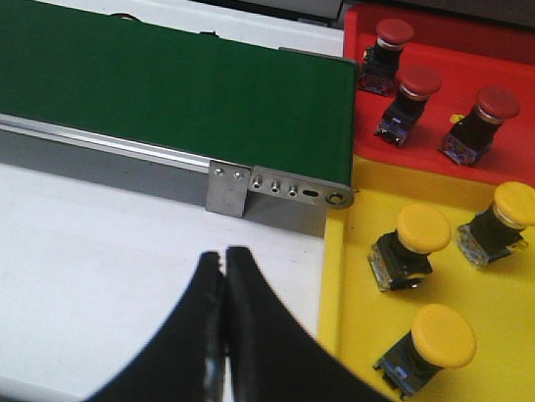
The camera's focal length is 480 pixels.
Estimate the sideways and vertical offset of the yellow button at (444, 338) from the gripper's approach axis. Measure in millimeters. Right: 129 millimeters, then down: 132 millimeters
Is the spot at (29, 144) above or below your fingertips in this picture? Above
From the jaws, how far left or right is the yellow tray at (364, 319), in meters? Right: 0.105 meters
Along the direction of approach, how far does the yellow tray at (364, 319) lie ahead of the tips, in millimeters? 206 millimeters
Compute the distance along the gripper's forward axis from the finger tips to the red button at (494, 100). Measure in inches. 12.5 inches
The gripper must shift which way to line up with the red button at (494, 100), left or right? Right
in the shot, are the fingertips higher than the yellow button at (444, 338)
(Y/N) Y
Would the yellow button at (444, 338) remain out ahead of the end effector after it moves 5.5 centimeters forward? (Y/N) Y
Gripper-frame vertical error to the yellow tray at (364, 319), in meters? Down: 0.176 meters
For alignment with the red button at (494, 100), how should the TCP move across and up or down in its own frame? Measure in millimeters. Right: 233 millimeters, then down: 33 millimeters
